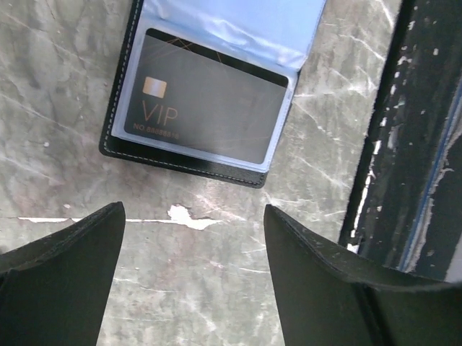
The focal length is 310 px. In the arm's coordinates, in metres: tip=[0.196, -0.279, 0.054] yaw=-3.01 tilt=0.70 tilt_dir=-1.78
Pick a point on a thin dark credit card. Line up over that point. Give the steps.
Thin dark credit card: at (208, 99)
Going straight down, the gripper lands at: (176, 186)
Error right in the picture ≈ 0.016 m
Error up in the picture ≈ 0.052 m
Picture right, in the arm's axes = (cos(yaw), sin(yaw)) = (cos(-3.01), sin(-3.01)) = (-0.991, -0.131)
Picture up, in the arm's axes = (-sin(yaw), cos(yaw)) = (0.131, -0.991)
Move = error right × picture right + error up × picture up = 0.016 × (-0.991, -0.131) + 0.052 × (0.131, -0.991) = (-0.009, -0.054) m
Target = tip + move = (0.196, -0.279) + (-0.009, -0.054) = (0.187, -0.333) m
Distance to move = √((-0.009)² + (-0.054)²) = 0.055 m
Already lined up (within 0.02 m)? 0.055 ≥ 0.02, so no
